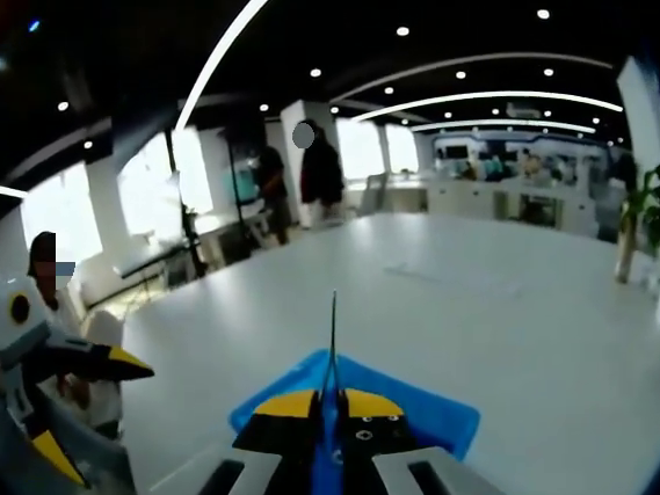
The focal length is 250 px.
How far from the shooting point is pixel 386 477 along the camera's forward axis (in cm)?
3.9

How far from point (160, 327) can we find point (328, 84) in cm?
393.7

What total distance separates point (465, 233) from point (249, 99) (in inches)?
149.00

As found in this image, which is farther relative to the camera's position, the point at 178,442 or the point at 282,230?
the point at 282,230

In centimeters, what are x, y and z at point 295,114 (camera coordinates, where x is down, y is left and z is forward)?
(-219.1, 55.4, 357.9)

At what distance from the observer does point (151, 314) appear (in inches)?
19.05

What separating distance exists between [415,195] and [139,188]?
3938 mm

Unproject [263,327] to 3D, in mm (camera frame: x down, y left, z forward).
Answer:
(132, 110, 385)

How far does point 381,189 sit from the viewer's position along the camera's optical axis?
187.3 cm

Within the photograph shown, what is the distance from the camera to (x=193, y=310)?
482 millimetres

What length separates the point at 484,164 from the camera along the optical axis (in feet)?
12.822

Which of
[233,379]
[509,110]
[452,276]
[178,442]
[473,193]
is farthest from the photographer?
[509,110]

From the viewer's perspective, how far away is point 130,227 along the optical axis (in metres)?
2.878

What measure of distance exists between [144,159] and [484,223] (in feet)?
13.890

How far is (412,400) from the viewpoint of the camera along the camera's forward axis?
166 millimetres

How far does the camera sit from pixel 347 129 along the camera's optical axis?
458.3cm

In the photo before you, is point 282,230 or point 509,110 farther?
point 509,110
